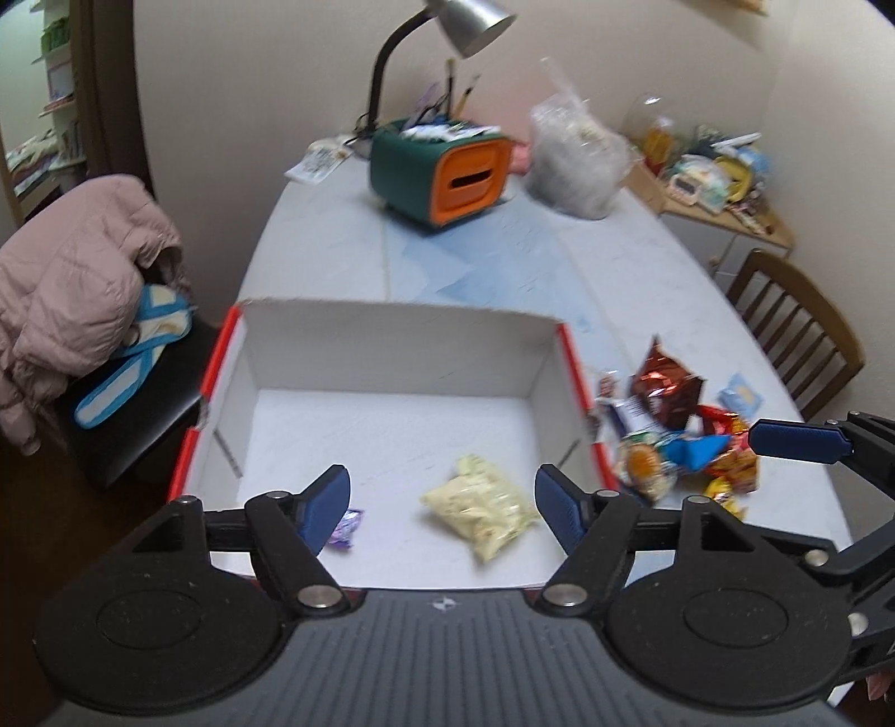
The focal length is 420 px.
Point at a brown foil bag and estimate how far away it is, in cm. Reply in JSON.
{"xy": [666, 386], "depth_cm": 38.2}
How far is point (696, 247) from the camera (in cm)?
88.2
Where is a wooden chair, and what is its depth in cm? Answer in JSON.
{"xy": [795, 330], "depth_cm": 84.7}
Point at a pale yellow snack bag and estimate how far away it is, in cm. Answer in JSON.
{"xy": [481, 504], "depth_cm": 29.6}
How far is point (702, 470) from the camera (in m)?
0.344
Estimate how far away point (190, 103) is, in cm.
73.5
